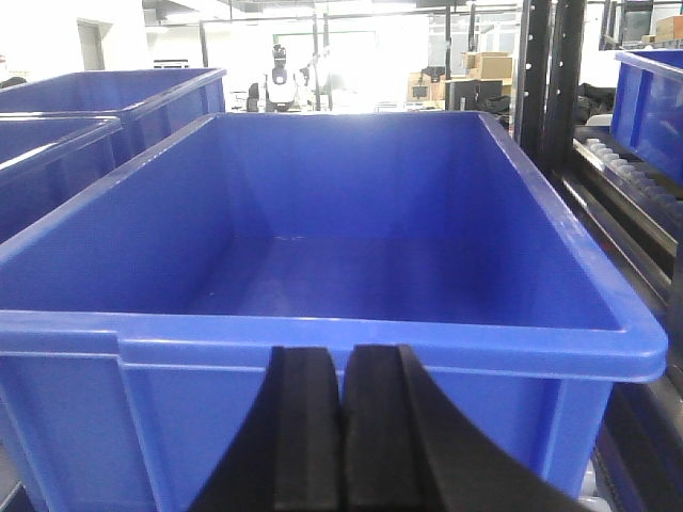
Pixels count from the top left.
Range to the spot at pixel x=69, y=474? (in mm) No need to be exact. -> 305 mm.
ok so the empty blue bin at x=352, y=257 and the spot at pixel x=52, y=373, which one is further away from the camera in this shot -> The empty blue bin at x=352, y=257.
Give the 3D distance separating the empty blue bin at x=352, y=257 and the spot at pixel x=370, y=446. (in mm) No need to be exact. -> 584 mm.
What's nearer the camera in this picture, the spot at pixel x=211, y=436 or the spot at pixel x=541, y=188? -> The spot at pixel x=211, y=436.
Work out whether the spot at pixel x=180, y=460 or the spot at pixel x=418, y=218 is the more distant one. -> The spot at pixel x=418, y=218.
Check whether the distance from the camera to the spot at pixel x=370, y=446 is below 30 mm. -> Nope.
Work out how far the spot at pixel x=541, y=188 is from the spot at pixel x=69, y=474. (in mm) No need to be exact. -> 367 mm.
